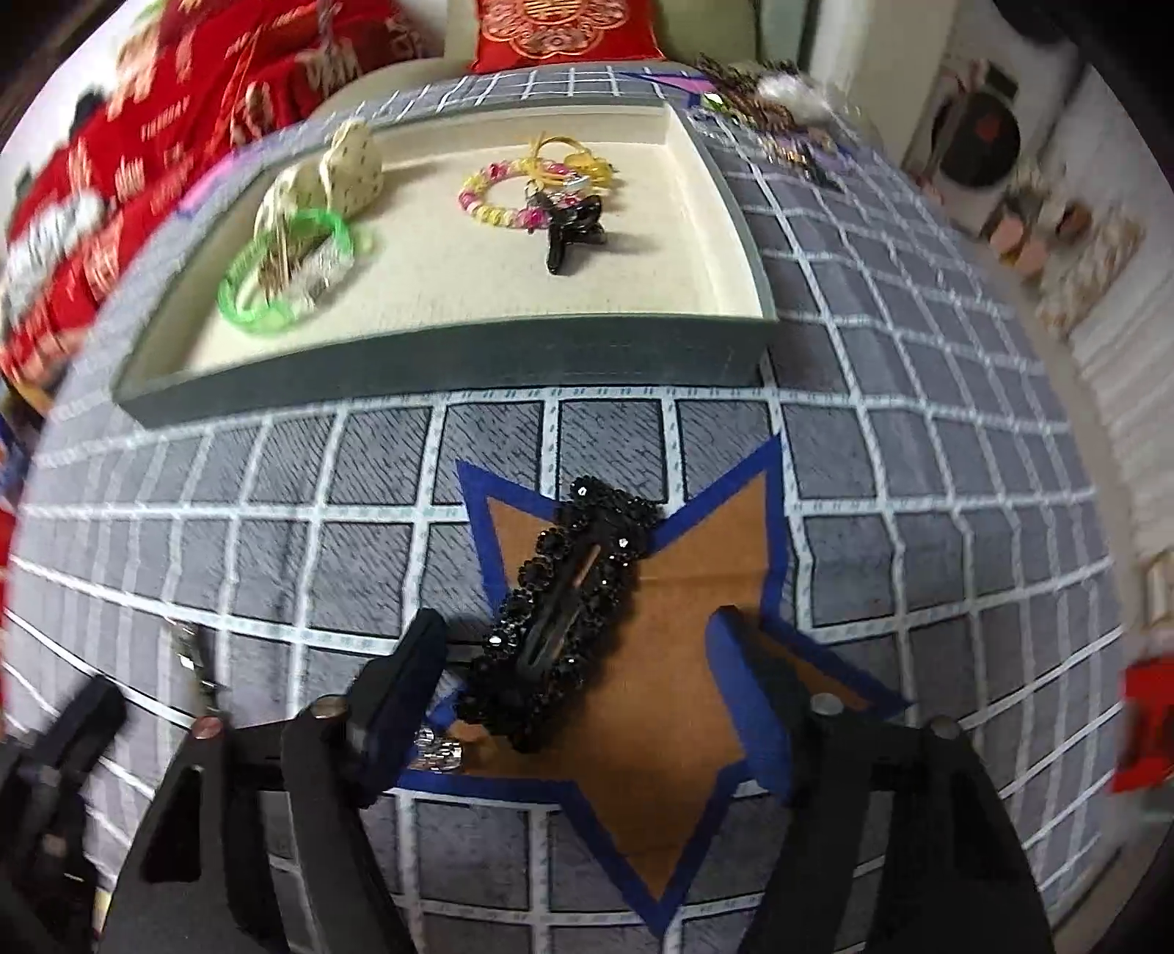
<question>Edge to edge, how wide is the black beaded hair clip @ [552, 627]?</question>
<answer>1.2in</answer>
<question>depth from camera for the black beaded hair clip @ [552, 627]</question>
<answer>4.7in</answer>
